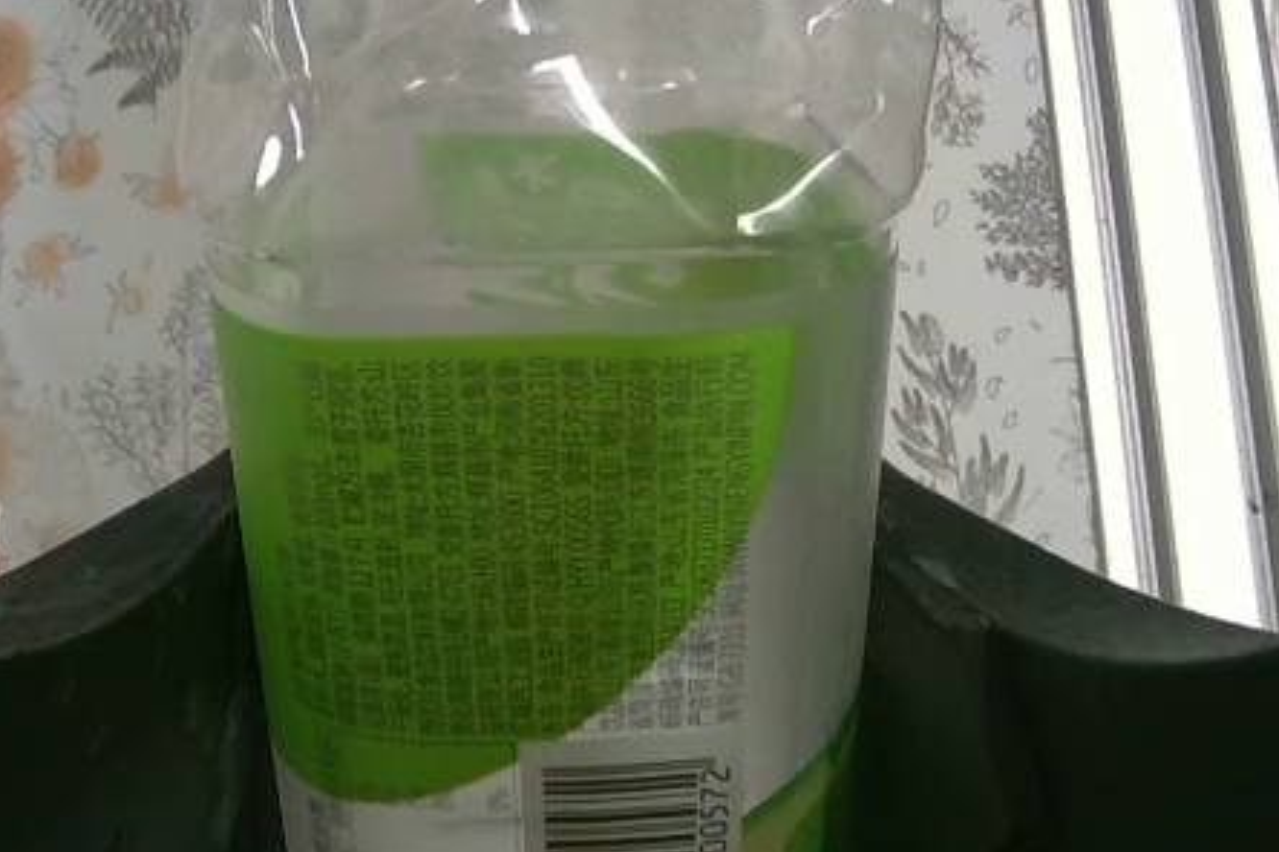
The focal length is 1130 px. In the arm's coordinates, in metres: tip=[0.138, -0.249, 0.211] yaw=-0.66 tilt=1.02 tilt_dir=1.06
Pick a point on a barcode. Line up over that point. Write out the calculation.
Barcode: at (632, 833)
Spot straight below the gripper: (563, 409)
Error right in the picture ≈ 0.020 m
Error up in the picture ≈ -0.034 m
Picture right, in the arm's axes = (cos(yaw), sin(yaw)) = (cos(-0.66), sin(-0.66)) = (0.790, -0.613)
Picture up, in the arm's axes = (-sin(yaw), cos(yaw)) = (0.613, 0.790)
Move = error right × picture right + error up × picture up = 0.020 × (0.790, -0.613) + (-0.034) × (0.613, 0.790) = (-0.005, -0.039) m
Goal = tip + move = (0.138, -0.249) + (-0.005, -0.039) = (0.133, -0.288) m
Distance to move = √((-0.005)² + (-0.039)²) = 0.039 m
Lined up before the move (within 0.02 m)? 0.039 ≥ 0.02, so no
